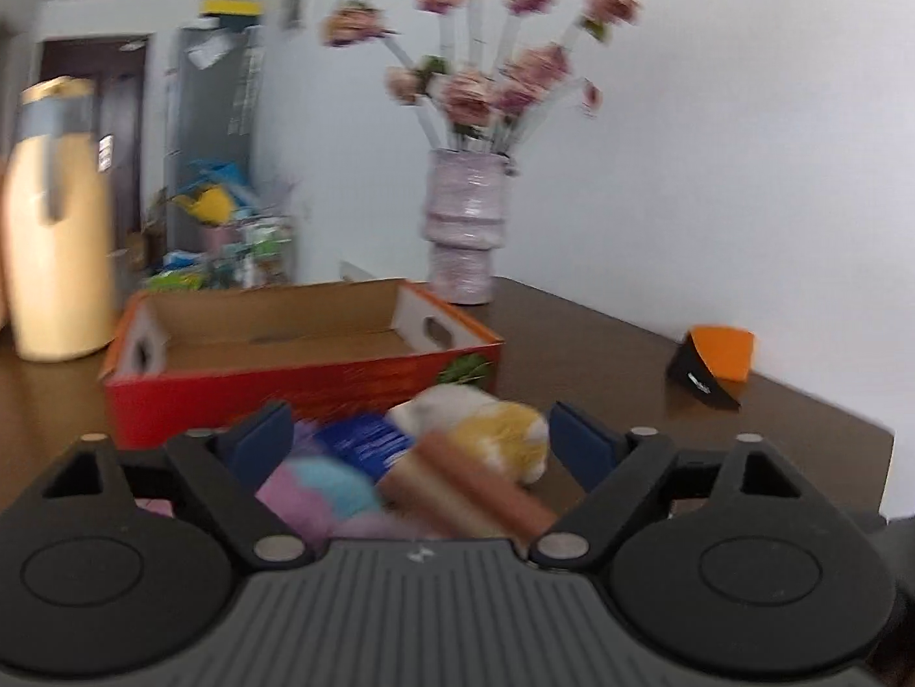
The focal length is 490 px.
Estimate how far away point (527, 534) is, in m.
0.202
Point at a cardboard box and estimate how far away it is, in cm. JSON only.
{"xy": [334, 378], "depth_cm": 36.7}
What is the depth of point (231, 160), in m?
2.925
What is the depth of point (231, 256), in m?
2.300
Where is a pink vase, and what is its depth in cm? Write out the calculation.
Position in the image: (464, 226)
Endpoints: (424, 225), (504, 231)
Size in pixels = √((504 - 424)² + (231 - 225)²) = 80 px
Real size ≈ 12.8 cm
Distance from the camera = focal length × real size / size in pixels = 490 × 12.8 / 80 = 78.4 cm
